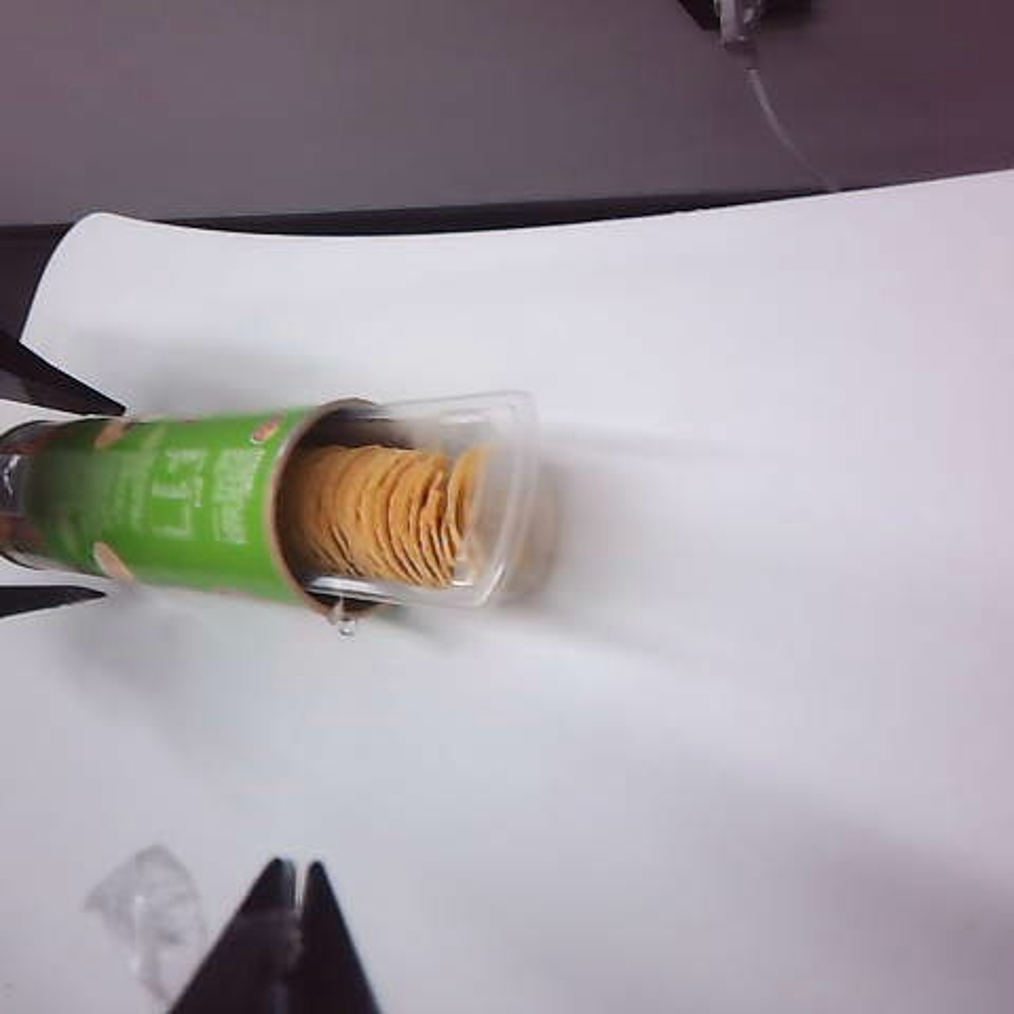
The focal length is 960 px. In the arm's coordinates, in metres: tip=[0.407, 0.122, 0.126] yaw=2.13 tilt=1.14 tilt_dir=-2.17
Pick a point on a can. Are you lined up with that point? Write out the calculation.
Can: pixel (153, 508)
Going straight down, the gripper lands at: (871, 926)
Gap right in the picture ~ -0.185 m
Gap up in the picture ~ 0.128 m
Picture right, in the arm's axes = (cos(yaw), sin(yaw)) = (cos(2.13), sin(2.13)) = (-0.531, 0.848)
Picture up, in the arm's axes = (-sin(yaw), cos(yaw)) = (-0.848, -0.531)
Move = gap right * picture right + gap up * picture up = -0.185 * (-0.531, 0.848) + 0.128 * (-0.848, -0.531) = (-0.010, -0.225) m
New position = tip + move = (0.407, 0.122) + (-0.010, -0.225) = (0.397, -0.103) m
Distance to move = sqrt((-0.010)**2 + (-0.225)**2) = 0.225 m
Lined up (within 0.02 m)? 0.225 >= 0.02, so no
